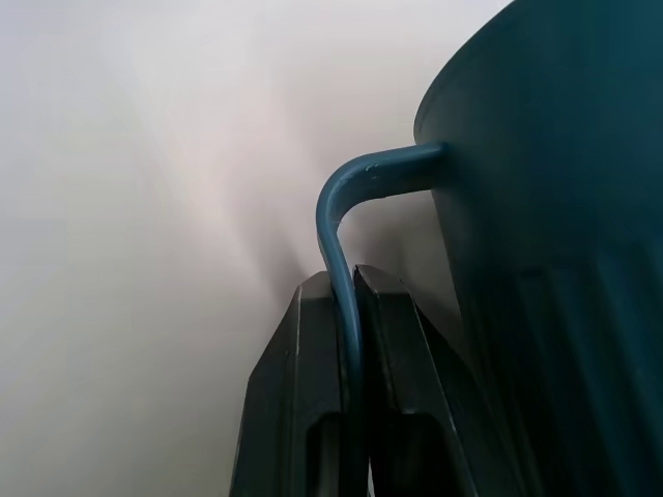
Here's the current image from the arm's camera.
In the depth comparison of the surface at x=424, y=172 and the surface at x=551, y=301, the closer one is the surface at x=551, y=301.
In the depth comparison of the surface at x=238, y=187 and the surface at x=270, y=358, the closer one is the surface at x=270, y=358.
The z-distance from the camera to the surface at x=437, y=84 is 8.0 cm.
The surface at x=435, y=157 lies at roughly 8.0 cm from the camera.
In this image, the depth of the surface at x=332, y=367 is roughly 6.0 cm.
